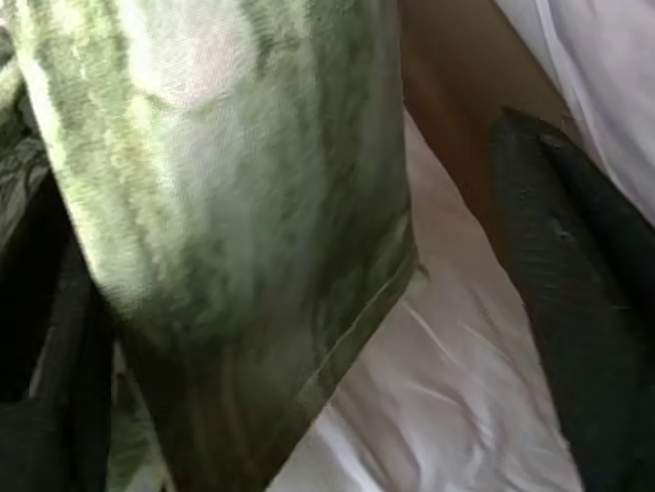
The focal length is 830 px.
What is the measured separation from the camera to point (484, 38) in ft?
4.761

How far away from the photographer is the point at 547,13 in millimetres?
1268

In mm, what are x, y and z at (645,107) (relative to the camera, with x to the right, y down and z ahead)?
(422, -188, 1146)

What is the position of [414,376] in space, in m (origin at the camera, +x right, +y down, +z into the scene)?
(0.062, 0.097, 0.641)

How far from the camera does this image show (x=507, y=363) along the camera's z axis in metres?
0.687

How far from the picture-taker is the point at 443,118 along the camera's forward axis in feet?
5.321

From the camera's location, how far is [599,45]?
46.59 inches

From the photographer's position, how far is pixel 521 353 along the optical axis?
0.696m

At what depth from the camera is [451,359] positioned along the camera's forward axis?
663 mm

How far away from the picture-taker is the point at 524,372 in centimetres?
68.5

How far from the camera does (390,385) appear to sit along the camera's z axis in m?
0.628

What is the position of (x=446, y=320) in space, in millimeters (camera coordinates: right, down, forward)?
(92, 58, 680)
